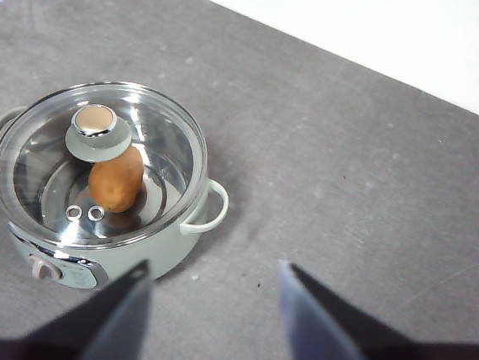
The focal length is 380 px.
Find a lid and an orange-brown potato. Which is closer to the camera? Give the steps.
Lid: pixel (84, 124), depth ≈ 38.8 cm
Orange-brown potato: pixel (115, 179), depth ≈ 46.2 cm
Comparison: 38.8 < 46.2
Closer to the camera: lid
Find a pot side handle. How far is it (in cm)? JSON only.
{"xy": [188, 228], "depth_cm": 41.4}
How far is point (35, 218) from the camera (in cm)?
42.6
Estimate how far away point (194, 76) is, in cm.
72.6
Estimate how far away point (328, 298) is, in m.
0.101
